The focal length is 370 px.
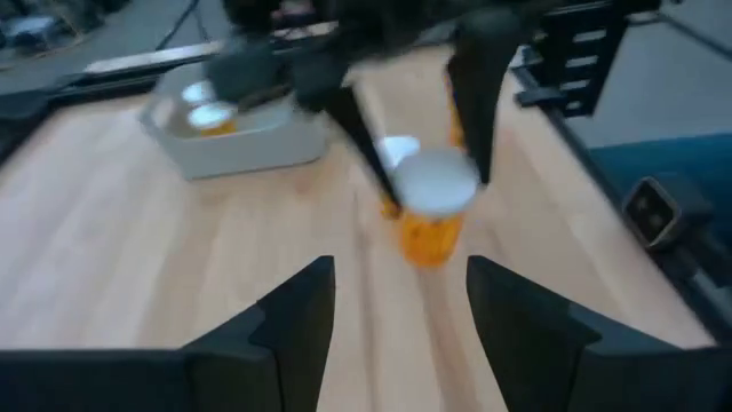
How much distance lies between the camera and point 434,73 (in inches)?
21.21

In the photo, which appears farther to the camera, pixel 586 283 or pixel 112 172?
pixel 112 172

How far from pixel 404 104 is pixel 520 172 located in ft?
0.614

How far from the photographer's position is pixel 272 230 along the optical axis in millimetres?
364

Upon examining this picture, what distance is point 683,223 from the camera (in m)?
0.257

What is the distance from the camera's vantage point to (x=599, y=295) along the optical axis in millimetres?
275

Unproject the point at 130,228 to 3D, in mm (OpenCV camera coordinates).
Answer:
(-254, 20, 392)

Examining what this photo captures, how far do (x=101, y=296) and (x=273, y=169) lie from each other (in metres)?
0.207

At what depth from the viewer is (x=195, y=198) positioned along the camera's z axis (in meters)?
0.413

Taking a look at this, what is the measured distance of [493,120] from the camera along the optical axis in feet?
0.602

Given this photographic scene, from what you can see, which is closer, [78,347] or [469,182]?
[469,182]

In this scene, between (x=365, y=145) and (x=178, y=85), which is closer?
(x=365, y=145)

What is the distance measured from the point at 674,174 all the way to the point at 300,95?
28.9 centimetres

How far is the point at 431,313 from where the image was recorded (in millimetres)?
284

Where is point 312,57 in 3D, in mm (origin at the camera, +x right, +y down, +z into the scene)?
(-24, -65, 157)

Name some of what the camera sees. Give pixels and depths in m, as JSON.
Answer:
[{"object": "bottle", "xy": [432, 212], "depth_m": 0.184}]

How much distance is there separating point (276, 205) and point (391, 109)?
20.6cm

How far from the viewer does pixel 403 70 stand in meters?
0.557
